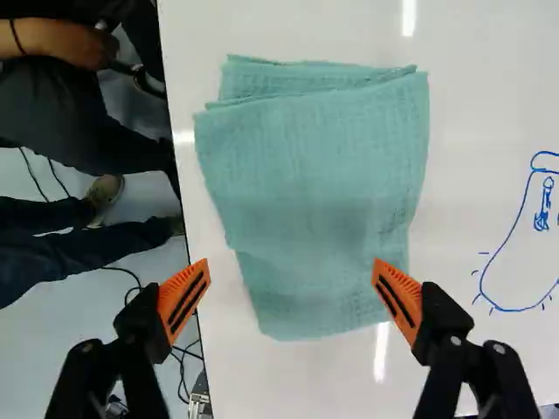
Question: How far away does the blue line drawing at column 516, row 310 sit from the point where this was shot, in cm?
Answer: Around 21.6 cm.

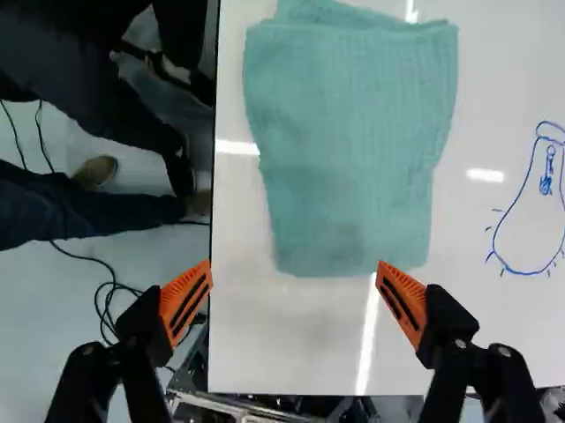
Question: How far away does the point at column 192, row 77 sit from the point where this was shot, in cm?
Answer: Around 73.7 cm.

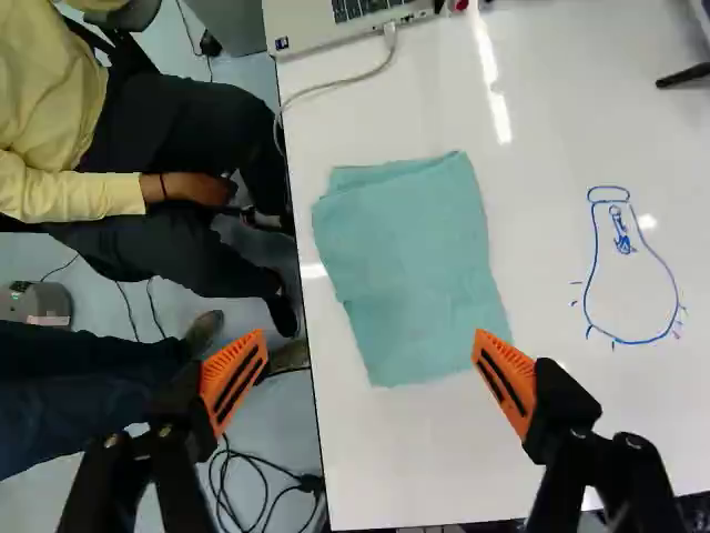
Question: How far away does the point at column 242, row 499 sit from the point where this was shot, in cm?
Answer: Around 106.2 cm.

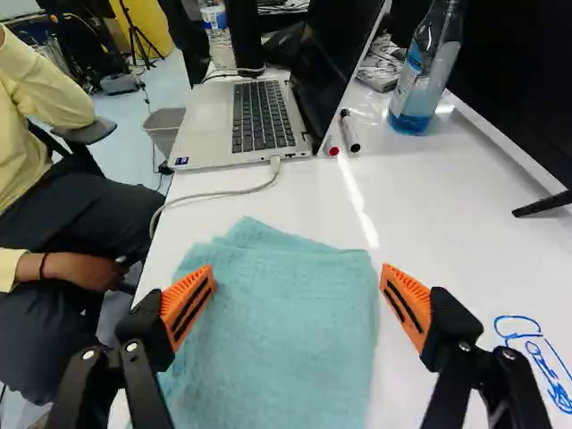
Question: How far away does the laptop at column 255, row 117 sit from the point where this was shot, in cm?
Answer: Around 40.0 cm.

